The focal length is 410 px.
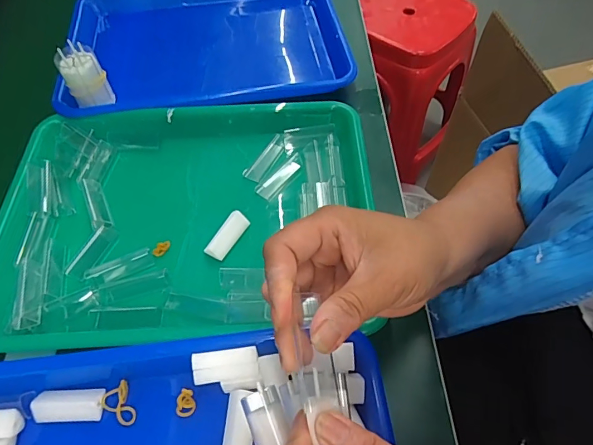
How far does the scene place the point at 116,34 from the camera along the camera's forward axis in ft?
1.948

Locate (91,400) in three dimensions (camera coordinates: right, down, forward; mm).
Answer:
(-146, 127, 294)

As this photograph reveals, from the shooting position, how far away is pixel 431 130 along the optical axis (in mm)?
1473

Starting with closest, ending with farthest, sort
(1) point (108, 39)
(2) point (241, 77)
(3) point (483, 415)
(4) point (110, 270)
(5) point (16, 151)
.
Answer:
(3) point (483, 415)
(4) point (110, 270)
(1) point (108, 39)
(2) point (241, 77)
(5) point (16, 151)

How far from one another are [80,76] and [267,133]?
0.197m

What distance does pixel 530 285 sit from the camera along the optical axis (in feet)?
0.753

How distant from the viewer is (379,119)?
0.461 metres

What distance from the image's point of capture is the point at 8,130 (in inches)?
65.44

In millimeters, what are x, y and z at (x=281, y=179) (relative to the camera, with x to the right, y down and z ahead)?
(-15, -42, 409)

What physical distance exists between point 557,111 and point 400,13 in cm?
81.7

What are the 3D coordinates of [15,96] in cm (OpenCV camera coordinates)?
(-120.2, -53.9, 176.2)

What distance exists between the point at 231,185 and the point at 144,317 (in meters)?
0.152

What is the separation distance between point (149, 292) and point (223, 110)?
0.661ft

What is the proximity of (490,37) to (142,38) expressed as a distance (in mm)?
537

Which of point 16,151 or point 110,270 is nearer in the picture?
point 110,270

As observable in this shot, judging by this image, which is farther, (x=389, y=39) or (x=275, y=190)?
(x=389, y=39)

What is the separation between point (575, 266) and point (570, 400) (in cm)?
10.6

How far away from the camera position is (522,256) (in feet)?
0.808

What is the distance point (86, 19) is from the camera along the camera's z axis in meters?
0.564

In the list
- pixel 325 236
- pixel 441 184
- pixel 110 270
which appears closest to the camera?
pixel 325 236

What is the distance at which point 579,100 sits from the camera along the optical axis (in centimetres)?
29.2

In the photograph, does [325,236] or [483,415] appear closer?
[325,236]

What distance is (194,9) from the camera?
1.923 feet
